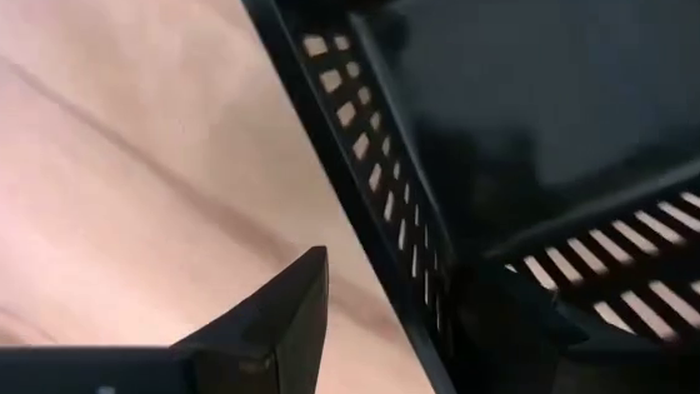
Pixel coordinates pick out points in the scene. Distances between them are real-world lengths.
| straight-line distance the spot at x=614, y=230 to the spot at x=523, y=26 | 70 mm |
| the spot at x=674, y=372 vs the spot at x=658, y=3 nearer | The spot at x=674, y=372 |
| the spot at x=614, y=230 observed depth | 126 mm |
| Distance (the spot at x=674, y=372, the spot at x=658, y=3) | 114 mm |
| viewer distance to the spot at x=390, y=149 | 110 mm |
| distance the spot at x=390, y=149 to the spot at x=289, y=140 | 32 mm |
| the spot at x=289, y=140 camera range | 122 mm |
